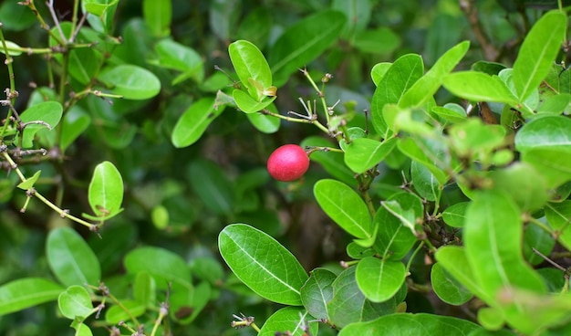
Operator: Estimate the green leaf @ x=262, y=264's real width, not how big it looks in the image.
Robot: 0.022 m.
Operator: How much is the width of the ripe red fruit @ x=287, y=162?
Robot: 0.015 m.
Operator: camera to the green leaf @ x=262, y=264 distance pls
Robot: 0.373 m.
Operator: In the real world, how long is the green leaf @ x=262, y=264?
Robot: 0.045 m.
